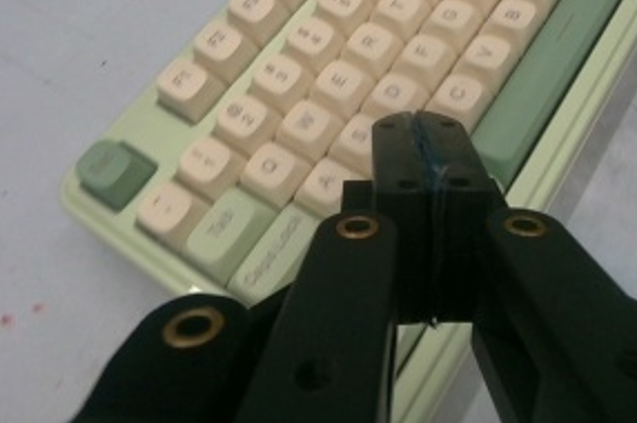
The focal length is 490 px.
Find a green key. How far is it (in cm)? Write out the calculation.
Position in the image: (114, 170)
Endpoints: (93, 197), (132, 146)
Size in the image = √((132 - 93)² + (197 - 146)²) = 64 px
Physical size ≈ 2.0 cm
Distance from the camera = focal length × physical size / size in the image = 490 × 2.0 / 64 = 15.3 cm
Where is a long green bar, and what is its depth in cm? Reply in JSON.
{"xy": [562, 27], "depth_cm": 16.3}
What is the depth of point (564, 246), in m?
0.074
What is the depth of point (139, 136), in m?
0.167
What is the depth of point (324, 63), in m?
0.169
